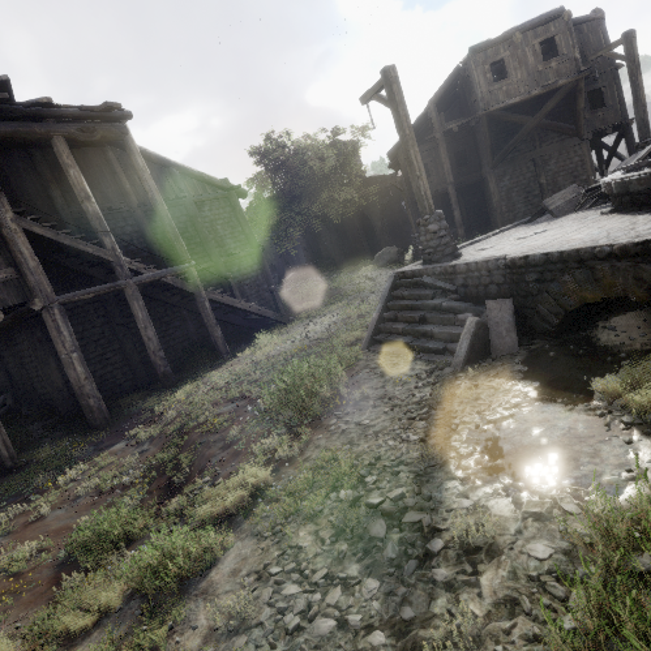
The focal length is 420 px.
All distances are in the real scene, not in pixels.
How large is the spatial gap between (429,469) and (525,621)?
216 centimetres

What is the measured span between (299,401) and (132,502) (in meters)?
3.63

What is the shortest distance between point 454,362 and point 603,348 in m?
2.42

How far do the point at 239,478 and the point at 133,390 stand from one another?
11.5 m

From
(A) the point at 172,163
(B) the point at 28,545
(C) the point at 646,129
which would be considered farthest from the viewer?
(A) the point at 172,163

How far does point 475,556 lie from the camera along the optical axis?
3532 mm

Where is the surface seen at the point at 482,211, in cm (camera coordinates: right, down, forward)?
(1086, -781, 2812)

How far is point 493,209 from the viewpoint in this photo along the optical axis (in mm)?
23596

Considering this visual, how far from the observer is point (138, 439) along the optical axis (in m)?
11.4

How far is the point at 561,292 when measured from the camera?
266 inches

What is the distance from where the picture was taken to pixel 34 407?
51.7 ft

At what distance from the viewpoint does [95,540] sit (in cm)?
699

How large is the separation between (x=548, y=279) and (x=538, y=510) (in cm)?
448

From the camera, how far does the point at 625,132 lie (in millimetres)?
21072

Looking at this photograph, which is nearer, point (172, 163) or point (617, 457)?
point (617, 457)

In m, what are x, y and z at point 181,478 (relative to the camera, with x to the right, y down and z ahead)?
(-2.72, 2.93, 8.21)

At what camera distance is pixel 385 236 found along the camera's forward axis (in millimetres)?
35581

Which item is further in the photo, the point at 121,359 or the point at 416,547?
the point at 121,359

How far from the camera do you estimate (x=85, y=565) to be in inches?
256

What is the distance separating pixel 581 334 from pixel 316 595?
612 centimetres

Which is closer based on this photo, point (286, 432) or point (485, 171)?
point (286, 432)

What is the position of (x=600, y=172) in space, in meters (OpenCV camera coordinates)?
(17.61, -9.73, 25.47)

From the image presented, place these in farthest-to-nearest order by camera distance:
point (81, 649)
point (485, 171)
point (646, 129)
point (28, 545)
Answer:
point (485, 171) → point (646, 129) → point (28, 545) → point (81, 649)
